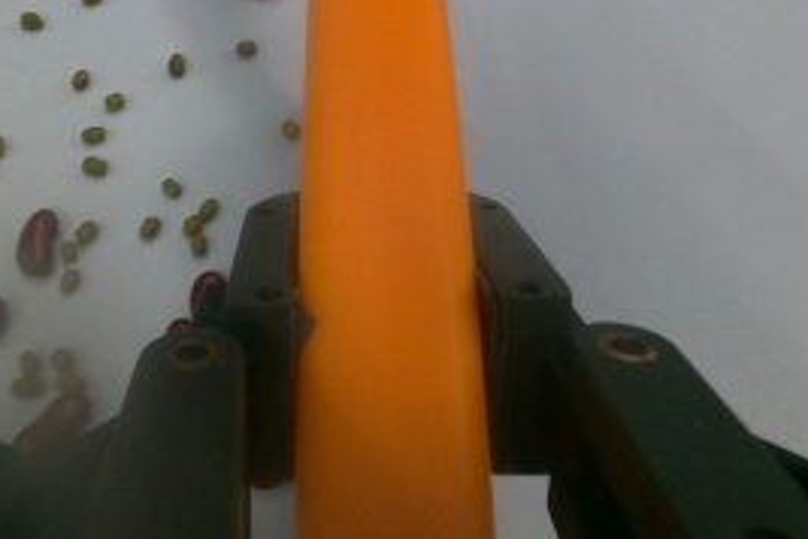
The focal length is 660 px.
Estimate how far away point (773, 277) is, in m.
0.159
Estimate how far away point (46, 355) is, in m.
0.135
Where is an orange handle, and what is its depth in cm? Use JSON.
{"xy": [391, 425], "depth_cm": 7.4}
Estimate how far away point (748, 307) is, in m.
0.155
